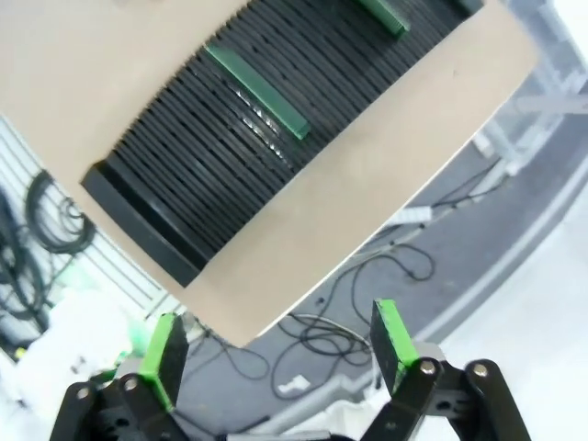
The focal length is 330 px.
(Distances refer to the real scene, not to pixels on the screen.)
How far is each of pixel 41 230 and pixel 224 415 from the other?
1.579 meters

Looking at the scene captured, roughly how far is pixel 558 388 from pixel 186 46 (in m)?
1.337

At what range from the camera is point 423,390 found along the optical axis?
0.272 feet

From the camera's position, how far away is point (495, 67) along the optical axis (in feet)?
1.109

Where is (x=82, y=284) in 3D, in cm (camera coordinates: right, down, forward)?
(-40.8, 10.7, 54.6)

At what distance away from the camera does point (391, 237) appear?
54.36 inches

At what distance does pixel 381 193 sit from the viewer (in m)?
0.381

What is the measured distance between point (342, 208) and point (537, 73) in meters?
1.393

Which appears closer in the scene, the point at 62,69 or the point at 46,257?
the point at 62,69

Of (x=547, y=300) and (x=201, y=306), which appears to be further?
(x=547, y=300)

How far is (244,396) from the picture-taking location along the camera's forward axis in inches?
64.46

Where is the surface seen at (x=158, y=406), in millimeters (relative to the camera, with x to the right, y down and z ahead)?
(-40, 52, 82)

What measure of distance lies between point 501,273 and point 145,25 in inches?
65.53

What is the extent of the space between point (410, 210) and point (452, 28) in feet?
3.584

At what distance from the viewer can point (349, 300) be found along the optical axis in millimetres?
1475

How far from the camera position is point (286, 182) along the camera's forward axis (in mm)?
356

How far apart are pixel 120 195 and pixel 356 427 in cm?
156.2

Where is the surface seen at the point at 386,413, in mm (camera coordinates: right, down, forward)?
(24, 48, 76)

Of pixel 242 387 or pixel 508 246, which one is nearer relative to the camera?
pixel 508 246

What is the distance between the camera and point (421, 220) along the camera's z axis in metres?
1.358

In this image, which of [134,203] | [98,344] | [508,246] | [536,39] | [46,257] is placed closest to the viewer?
[134,203]

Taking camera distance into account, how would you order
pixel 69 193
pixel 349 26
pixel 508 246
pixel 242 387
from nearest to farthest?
1. pixel 349 26
2. pixel 69 193
3. pixel 508 246
4. pixel 242 387

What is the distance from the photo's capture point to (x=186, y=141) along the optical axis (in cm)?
33.9
